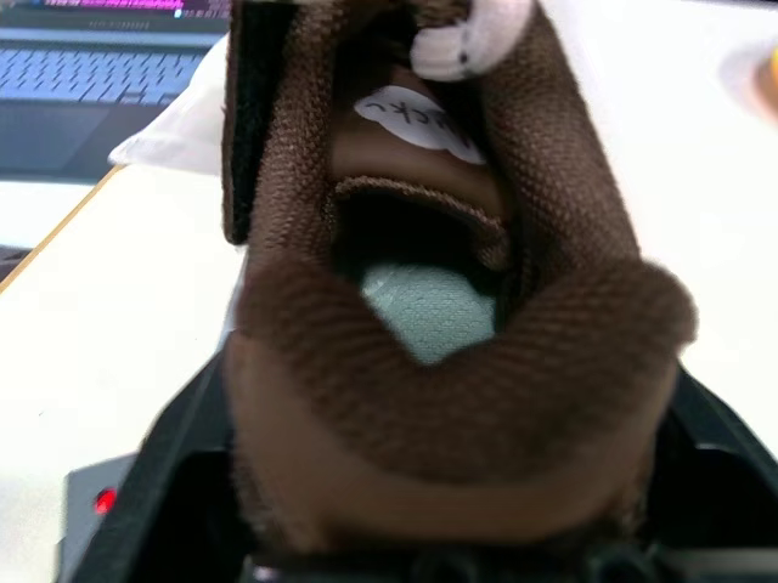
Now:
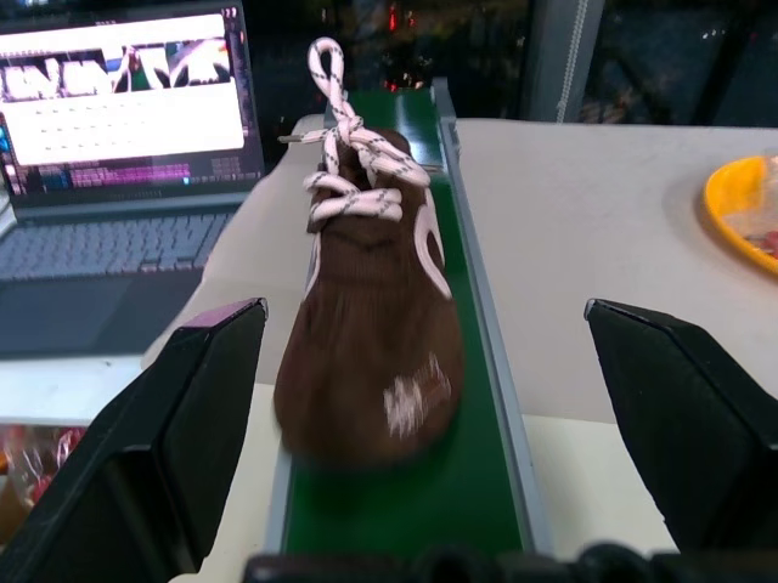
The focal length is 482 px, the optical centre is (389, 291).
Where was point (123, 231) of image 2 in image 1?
[103, 63]
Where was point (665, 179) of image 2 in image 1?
[722, 51]
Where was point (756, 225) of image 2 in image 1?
out of view
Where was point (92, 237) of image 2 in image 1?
[67, 66]
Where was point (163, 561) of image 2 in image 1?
on the gripper
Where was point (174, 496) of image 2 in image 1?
on the gripper
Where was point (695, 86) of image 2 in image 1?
out of view
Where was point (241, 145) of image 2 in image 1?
out of view
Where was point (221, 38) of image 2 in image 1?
out of view
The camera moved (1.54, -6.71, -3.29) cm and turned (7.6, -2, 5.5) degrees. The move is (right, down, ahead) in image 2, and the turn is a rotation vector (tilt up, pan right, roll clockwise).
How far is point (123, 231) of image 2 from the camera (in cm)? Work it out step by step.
Same point in image 1: (103, 63)
Lens distortion: small
Without the rotation = (103, 63) rotated by (-7.6, 2, -5.5) degrees = (122, 166)
Parallax in y = 166 - 231 = -65 px
Pixels from centre = 166 - 291 = -125 px
Depth = (focal length × move down - pixels from centre × move ahead) / parallax = (482 × (-6.71) - (-125) × (-3.29)) / (-65) = (-3234.22 - 411.25) / (-65) = -3645.47 / (-65) = 56.1 cm
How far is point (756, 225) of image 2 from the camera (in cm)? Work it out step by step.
Same point in image 1: out of view, so can't triangulate
Estimated depth ≈ 35.5 cm
